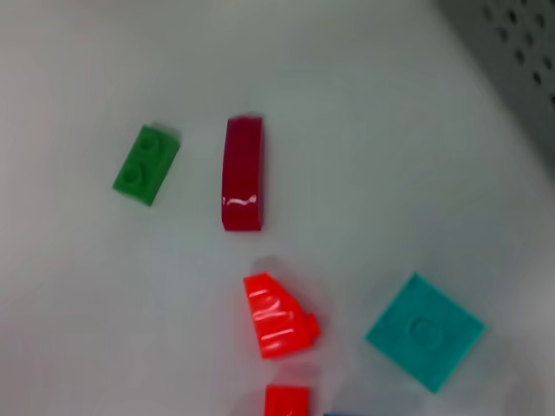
- the point at column 328, row 316 z-depth: 210 millimeters
- depth reading for the point at column 370, row 71: 236 millimeters
- camera range to the dark red block located at column 244, row 173: 217 millimeters
- depth reading for the point at column 225, row 248: 222 millimeters
- the point at column 516, row 176 range from camera: 216 millimeters
- the dark red block located at column 244, row 173 / the point at column 236, row 163 distance: 6 millimeters
